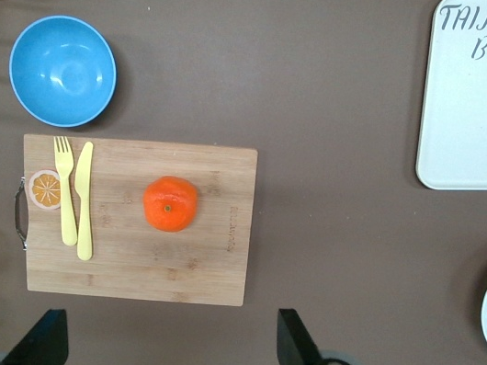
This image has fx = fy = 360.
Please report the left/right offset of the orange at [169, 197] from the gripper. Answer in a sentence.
To be in line with the orange at [169, 197], the fingertips should slide 0.9 in to the left.
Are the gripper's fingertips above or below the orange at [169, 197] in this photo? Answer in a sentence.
In the photo, the gripper's fingertips are below the orange at [169, 197].
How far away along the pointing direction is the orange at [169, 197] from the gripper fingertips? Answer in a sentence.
Ignoring sideways offset, the orange at [169, 197] is ahead of the fingertips along the tool axis by 11.3 in.
